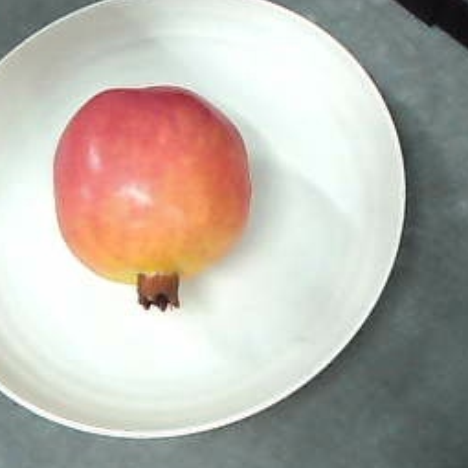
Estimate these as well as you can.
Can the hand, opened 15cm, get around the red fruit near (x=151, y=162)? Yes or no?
Yes

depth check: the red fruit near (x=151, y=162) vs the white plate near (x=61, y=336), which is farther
The white plate is the more distant one.

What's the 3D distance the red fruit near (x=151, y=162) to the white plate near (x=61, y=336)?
Around 0.097m, point to point.

